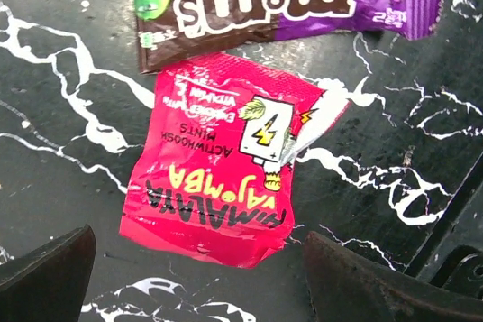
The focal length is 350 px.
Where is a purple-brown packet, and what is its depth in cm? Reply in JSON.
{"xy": [188, 16], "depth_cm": 13.5}
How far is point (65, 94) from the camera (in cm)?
16.2
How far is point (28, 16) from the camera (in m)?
0.15
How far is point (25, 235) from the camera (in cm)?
18.8
